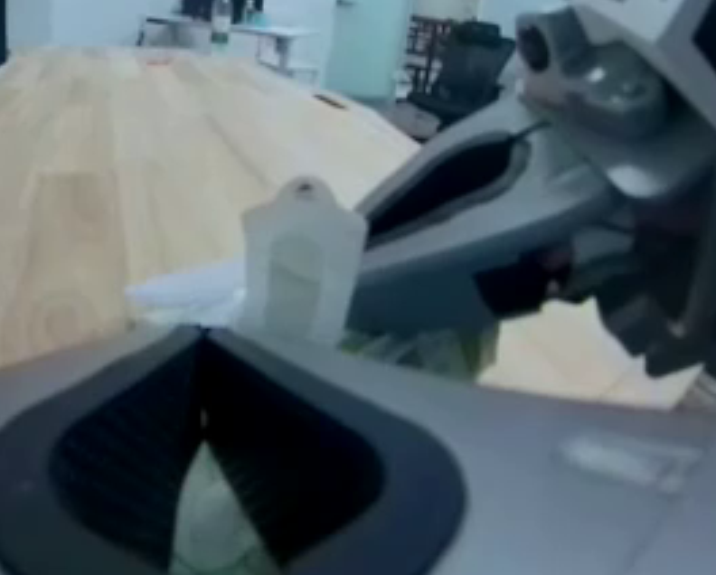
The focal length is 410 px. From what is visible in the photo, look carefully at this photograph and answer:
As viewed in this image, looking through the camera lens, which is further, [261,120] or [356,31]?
[356,31]

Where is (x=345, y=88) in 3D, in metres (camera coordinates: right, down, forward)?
(-0.028, -1.885, 3.750)

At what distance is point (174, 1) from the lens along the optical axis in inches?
92.29

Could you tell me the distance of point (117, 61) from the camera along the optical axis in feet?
2.585

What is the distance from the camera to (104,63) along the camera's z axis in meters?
0.730

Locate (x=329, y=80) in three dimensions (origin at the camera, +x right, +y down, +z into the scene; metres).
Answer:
(-0.175, -1.906, 3.587)

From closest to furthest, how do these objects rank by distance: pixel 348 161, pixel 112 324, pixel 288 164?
pixel 112 324 < pixel 288 164 < pixel 348 161

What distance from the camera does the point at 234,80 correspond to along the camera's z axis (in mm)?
800

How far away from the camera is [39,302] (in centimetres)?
20.0

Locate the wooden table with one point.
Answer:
[25,183]

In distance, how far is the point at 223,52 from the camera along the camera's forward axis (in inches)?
43.62

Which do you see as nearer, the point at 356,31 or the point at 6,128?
the point at 6,128

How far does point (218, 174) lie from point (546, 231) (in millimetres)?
346

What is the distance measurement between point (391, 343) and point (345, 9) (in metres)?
3.952

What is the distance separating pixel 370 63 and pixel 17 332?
13.757 ft

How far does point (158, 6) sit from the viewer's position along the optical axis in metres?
2.296

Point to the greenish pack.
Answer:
(221, 535)

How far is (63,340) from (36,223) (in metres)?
0.126

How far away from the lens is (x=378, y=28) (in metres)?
3.560
